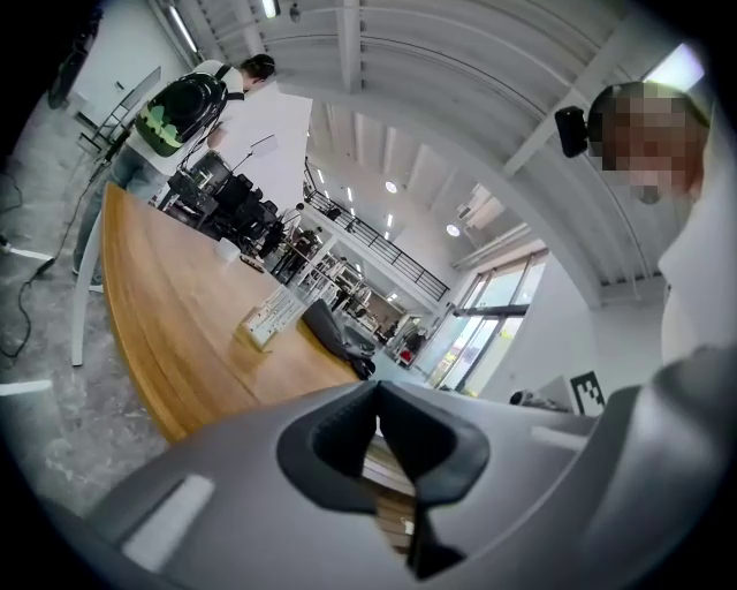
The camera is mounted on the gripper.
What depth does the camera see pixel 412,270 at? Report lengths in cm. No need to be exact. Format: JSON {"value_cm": 618}
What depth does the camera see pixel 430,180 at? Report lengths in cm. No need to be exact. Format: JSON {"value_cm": 454}
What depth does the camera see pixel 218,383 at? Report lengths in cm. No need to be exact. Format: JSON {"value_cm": 20}
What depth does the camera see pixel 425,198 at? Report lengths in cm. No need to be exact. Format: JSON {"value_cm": 525}
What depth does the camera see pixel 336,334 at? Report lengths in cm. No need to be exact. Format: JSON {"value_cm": 69}
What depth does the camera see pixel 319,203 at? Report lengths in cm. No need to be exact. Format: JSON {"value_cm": 612}
